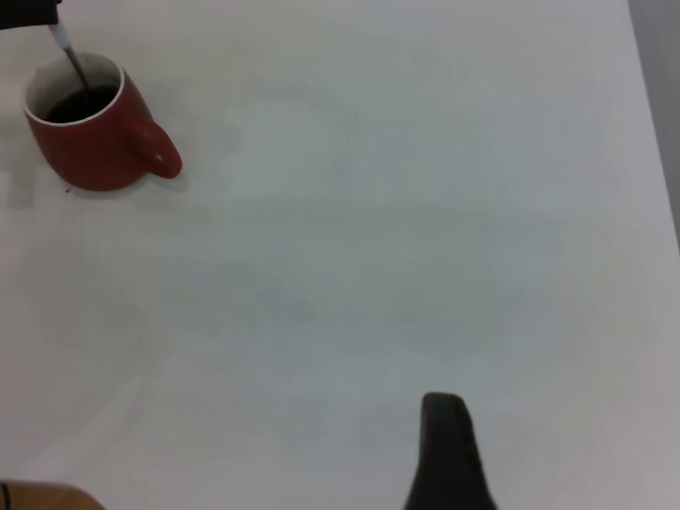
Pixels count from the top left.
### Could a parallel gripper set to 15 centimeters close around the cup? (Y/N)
Y.

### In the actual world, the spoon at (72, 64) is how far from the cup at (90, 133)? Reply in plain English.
~8.2 centimeters

